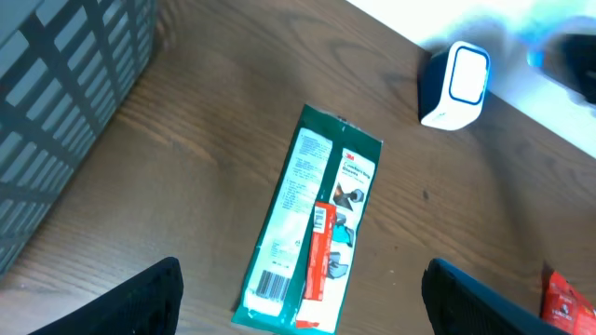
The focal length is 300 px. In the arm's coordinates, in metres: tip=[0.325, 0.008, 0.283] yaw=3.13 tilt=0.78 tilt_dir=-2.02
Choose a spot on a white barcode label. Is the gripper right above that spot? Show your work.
White barcode label: at (274, 283)
Spot straight below the gripper: (204, 249)
Error right in the image ≈ 0.083 m
Error up in the image ≈ -0.041 m
Image right, in the arm's axes = (cos(yaw), sin(yaw)) = (cos(3.13), sin(3.13)) = (-1.000, 0.012)
Image up, in the arm's axes = (-sin(yaw), cos(yaw)) = (-0.012, -1.000)
Move = error right × image right + error up × image up = 0.083 × (-1.000, 0.012) + (-0.041) × (-0.012, -1.000) = (-0.083, 0.042) m
Goal = tip + move = (0.325, 0.008) + (-0.083, 0.042) = (0.242, 0.050) m
Length of the move = √((-0.083)² + 0.042²) = 0.093 m
Lined up (within 0.02 m)? 0.093 ≥ 0.02, so no
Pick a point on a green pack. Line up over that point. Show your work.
Green pack: at (333, 153)
Spot straight below the gripper: (204, 249)
Error right in the image ≈ 0.166 m
Error up in the image ≈ 0.133 m
Image right, in the arm's axes = (cos(yaw), sin(yaw)) = (cos(3.13), sin(3.13)) = (-1.000, 0.012)
Image up, in the arm's axes = (-sin(yaw), cos(yaw)) = (-0.012, -1.000)
Move = error right × image right + error up × image up = 0.166 × (-1.000, 0.012) + 0.133 × (-0.012, -1.000) = (-0.168, -0.131) m
Goal = tip + move = (0.325, 0.008) + (-0.168, -0.131) = (0.157, -0.123) m
Length of the move = √((-0.168)² + (-0.131)²) = 0.213 m
Already lined up (within 0.02 m)? 0.213 ≥ 0.02, so no
